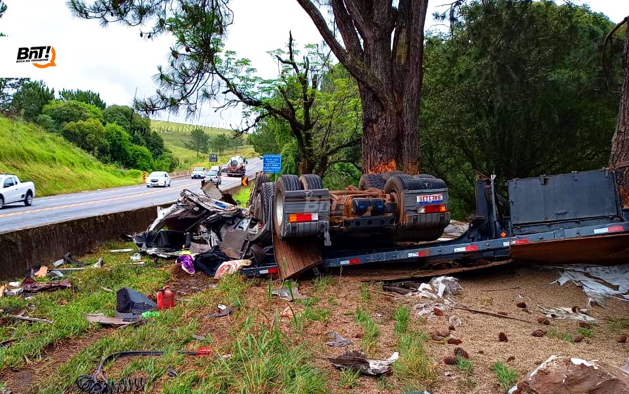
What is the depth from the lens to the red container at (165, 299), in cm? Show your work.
Opposite edges: (165, 286), (165, 309)
Actual size across the line of sight: about 28.7 cm
Size in the image = 309 - 286 = 23 px
Focal length: about 470 px
Depth = focal length * actual size / size in the image = 470 * 28.7 / 23 = 586.5 cm
